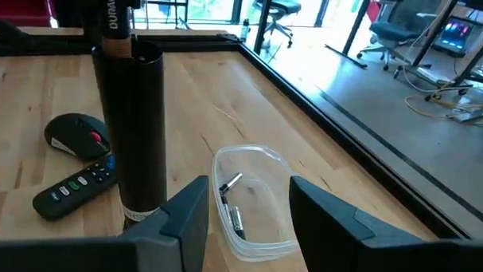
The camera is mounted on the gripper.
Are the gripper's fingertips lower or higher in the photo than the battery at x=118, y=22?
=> lower
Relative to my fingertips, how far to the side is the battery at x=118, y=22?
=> left 62 mm
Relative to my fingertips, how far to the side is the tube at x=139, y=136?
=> left 64 mm
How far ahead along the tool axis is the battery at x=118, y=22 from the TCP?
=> 34 mm
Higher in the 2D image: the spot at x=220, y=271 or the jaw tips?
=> the jaw tips
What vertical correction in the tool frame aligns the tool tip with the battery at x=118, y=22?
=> up 66 mm
